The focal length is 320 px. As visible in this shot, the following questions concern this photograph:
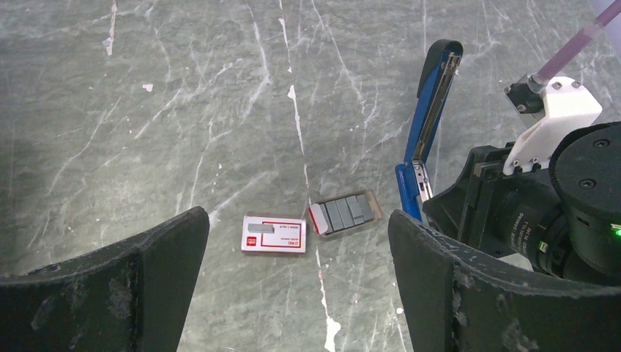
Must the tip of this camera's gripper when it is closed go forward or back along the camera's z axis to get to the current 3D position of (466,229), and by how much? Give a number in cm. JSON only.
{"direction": "forward", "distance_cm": 12.3}

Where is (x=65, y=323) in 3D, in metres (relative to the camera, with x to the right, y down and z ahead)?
(-0.049, 0.029, 0.063)

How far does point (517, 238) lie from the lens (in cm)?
23.9

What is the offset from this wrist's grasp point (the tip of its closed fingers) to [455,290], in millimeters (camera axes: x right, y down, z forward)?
(44, 12, -68)

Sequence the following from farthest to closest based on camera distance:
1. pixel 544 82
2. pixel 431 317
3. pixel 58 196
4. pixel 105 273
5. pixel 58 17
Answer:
pixel 58 17
pixel 58 196
pixel 544 82
pixel 431 317
pixel 105 273

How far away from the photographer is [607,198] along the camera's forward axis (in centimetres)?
14.4

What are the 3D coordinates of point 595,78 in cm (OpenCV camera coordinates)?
(49.1, -17.2, 53.9)

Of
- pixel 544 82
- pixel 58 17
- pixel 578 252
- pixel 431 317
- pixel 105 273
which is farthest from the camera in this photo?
pixel 58 17

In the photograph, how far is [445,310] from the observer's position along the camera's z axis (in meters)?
0.087

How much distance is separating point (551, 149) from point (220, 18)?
1.373 feet

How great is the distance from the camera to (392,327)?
35.0 cm

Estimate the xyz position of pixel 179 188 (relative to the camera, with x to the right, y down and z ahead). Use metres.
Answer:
(-0.147, 0.012, 0.356)

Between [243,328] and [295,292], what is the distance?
0.064 meters

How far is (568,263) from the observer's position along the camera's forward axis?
0.674 feet

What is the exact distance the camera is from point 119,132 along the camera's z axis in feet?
1.191

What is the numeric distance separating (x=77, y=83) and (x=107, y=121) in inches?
2.44

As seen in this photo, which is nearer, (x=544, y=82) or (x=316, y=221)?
(x=544, y=82)

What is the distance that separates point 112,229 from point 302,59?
316 mm

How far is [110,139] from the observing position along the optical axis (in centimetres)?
35.9

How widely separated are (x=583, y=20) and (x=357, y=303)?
0.669 m

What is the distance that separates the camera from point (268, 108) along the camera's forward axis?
40.7cm

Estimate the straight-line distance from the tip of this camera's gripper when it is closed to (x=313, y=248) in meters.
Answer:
0.222

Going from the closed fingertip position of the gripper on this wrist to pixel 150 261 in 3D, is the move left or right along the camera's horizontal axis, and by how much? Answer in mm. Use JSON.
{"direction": "left", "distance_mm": 42}

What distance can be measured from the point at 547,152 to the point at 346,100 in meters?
0.248

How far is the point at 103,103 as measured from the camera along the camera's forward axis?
37.1 cm

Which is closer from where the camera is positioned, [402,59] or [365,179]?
[365,179]

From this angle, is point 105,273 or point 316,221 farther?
point 316,221
